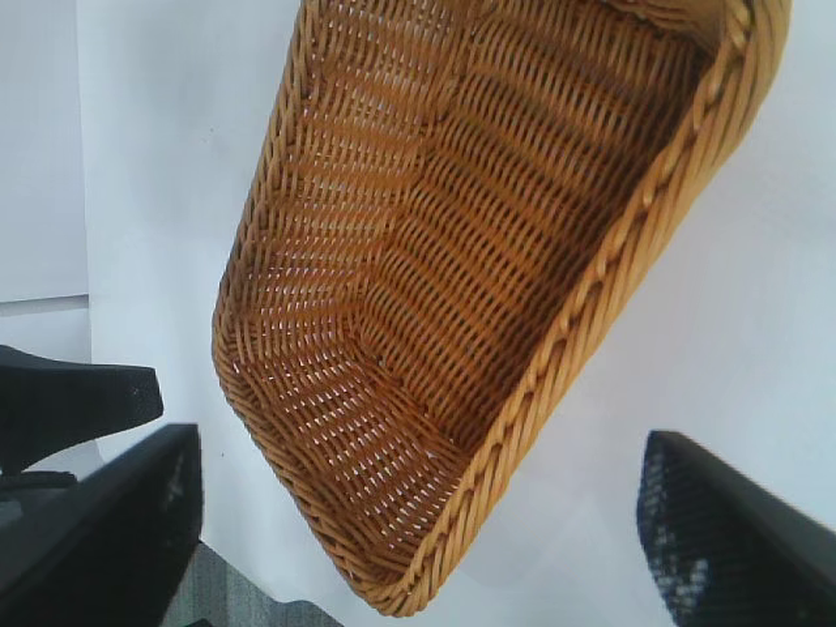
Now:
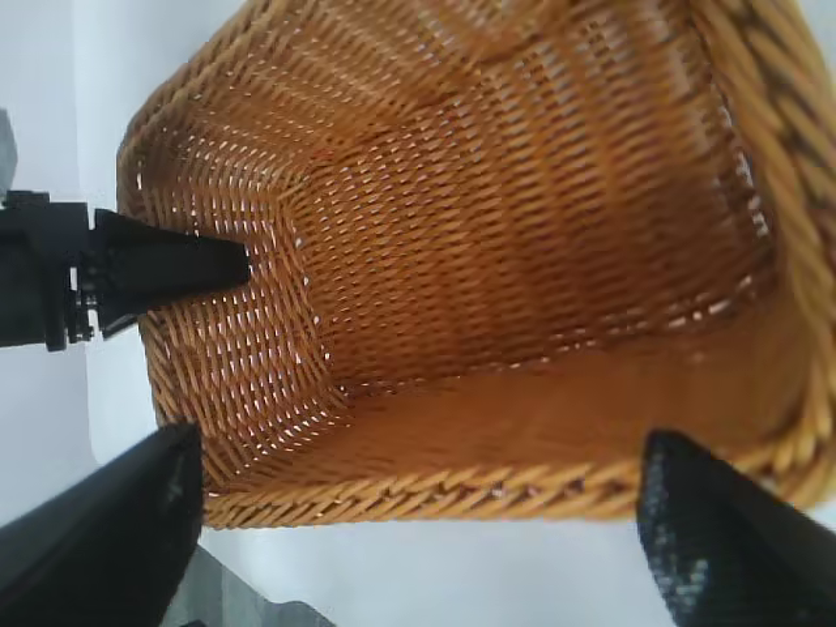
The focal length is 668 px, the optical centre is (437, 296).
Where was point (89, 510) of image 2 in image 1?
on the gripper
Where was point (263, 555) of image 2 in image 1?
[268, 554]
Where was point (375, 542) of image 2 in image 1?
hidden
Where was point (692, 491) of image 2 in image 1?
on the gripper
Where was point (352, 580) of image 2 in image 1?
hidden
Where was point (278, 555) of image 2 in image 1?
[284, 554]
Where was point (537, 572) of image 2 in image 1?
[543, 572]
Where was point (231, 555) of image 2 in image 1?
[237, 554]
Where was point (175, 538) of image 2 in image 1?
on the gripper
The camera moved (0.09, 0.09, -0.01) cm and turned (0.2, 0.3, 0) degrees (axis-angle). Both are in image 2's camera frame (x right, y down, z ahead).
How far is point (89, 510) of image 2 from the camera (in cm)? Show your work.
In image 1: it moves with the camera, so can't triangulate
Depth ≈ 8.5 cm
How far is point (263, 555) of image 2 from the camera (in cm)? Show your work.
In image 1: (268, 554)
Lens distortion: small
With the camera's turn undone = (268, 554) rotated by (-0.2, -0.3, 0) degrees = (264, 557)
Disparity in y = 557 − 555 = 2 px, too small to triangulate
Depth ≈ 51.2 cm
